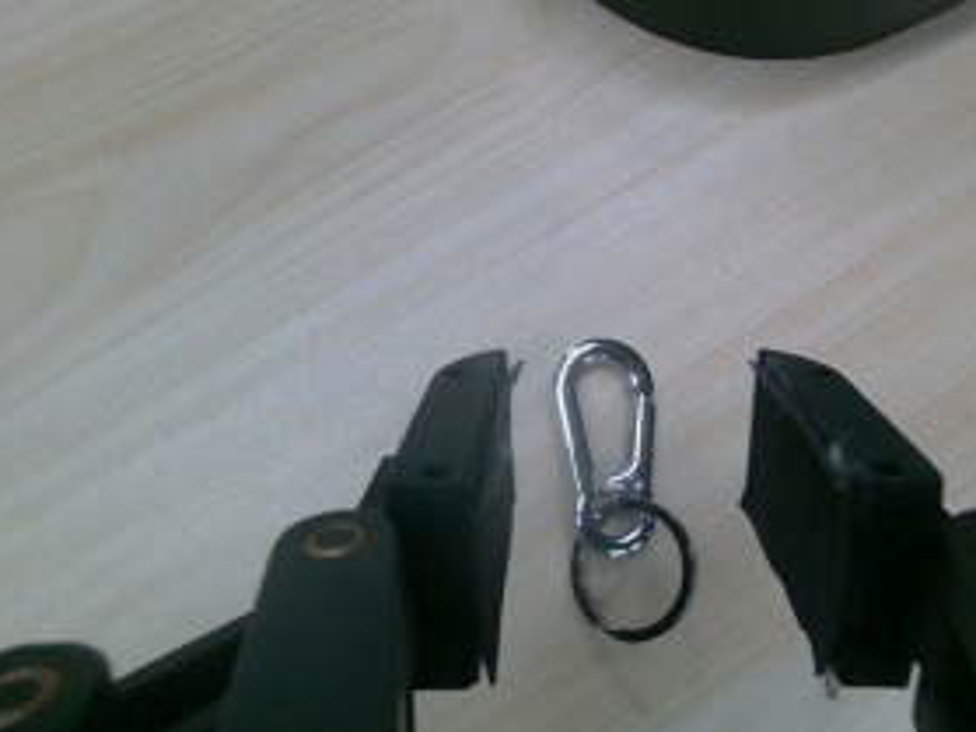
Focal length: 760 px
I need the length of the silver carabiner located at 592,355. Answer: 4.9 centimeters or so.
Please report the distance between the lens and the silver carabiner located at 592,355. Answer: Depth: 17.6 centimeters.
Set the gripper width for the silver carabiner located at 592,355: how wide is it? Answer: 1.9 centimeters
